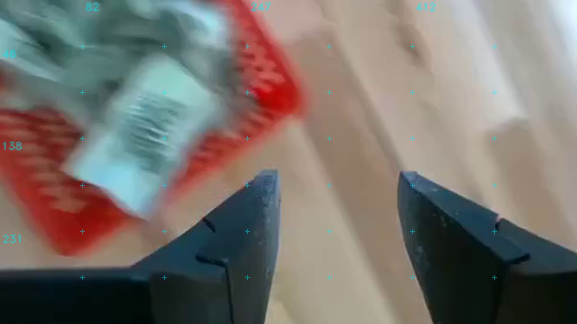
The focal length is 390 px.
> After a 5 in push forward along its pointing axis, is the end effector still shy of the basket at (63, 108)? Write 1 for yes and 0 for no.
0
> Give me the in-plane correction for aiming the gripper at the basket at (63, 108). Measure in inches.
5 in to the left; 0 in up
